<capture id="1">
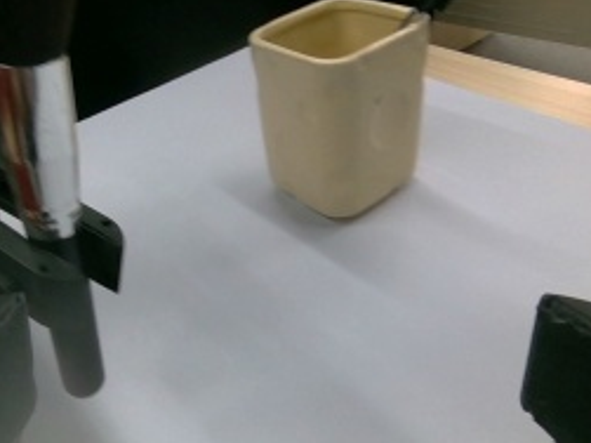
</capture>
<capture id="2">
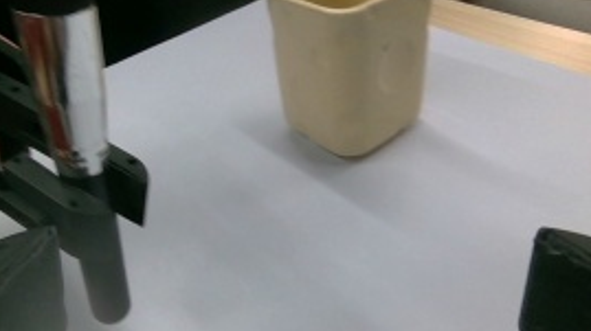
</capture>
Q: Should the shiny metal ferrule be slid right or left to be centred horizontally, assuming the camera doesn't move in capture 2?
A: right
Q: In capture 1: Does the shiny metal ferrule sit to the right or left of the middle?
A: left
